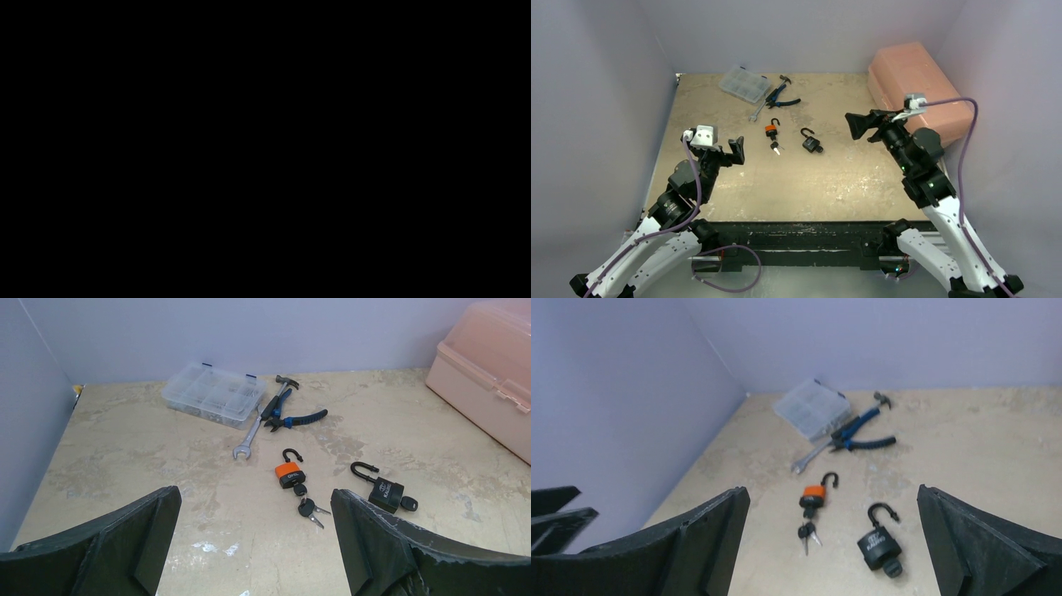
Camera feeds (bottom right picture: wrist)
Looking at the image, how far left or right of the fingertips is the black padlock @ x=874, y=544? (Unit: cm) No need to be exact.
Right: 6 centimeters
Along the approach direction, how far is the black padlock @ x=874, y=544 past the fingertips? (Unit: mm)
Roughly 115 millimeters
